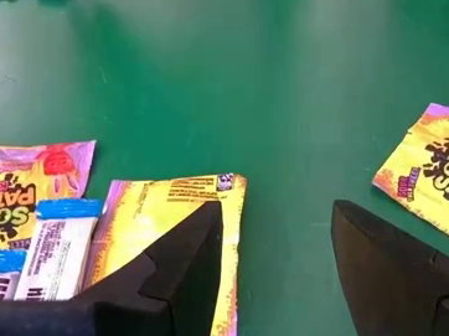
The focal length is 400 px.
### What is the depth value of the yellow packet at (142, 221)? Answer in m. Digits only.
0.191

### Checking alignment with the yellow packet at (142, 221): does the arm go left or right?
left

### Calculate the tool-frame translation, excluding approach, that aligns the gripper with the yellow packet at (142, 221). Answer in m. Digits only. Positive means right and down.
[-0.060, 0.041]

